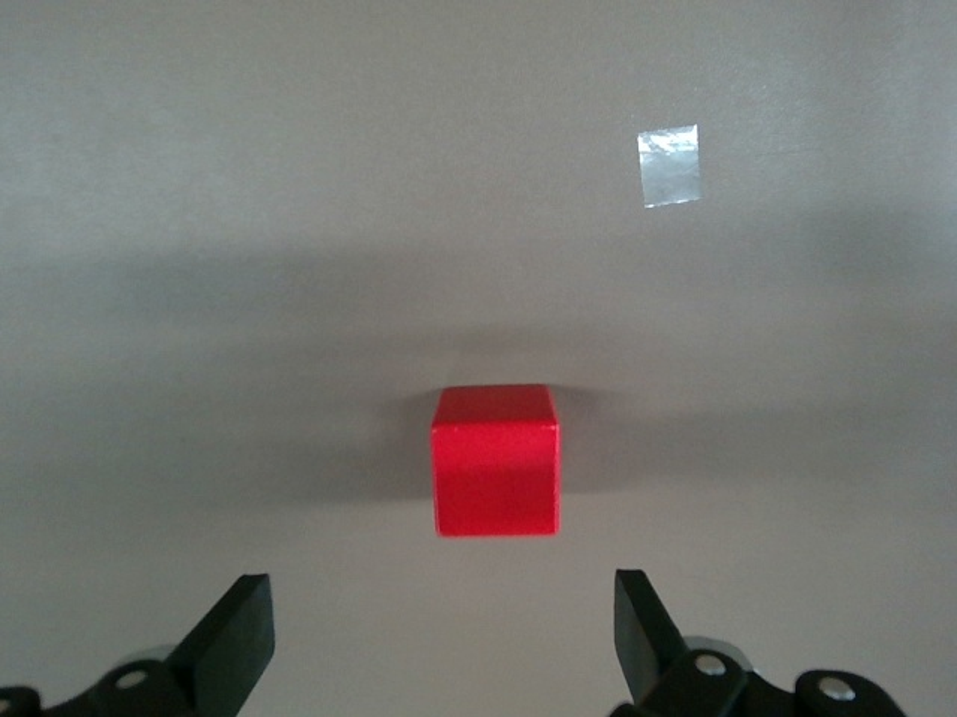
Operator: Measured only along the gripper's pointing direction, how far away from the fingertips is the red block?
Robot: 5.9 centimeters
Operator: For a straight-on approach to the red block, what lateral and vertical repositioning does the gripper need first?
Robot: 1.6 centimeters to the right and 2.6 centimeters up
